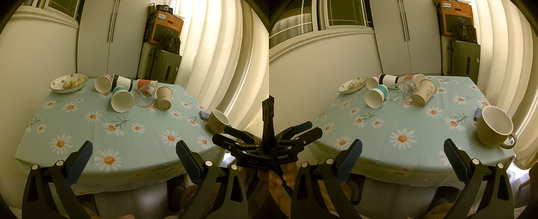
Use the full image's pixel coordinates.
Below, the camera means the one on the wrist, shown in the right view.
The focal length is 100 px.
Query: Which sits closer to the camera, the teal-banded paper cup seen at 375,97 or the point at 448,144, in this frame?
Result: The point at 448,144.
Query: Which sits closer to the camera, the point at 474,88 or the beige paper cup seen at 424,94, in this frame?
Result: The beige paper cup seen at 424,94.
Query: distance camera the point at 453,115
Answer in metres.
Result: Approximately 0.289 metres.
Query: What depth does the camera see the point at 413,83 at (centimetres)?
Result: Approximately 37.5 centimetres.
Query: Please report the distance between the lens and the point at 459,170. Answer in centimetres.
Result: Approximately 6.9 centimetres.
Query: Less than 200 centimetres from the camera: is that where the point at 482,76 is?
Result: Yes.
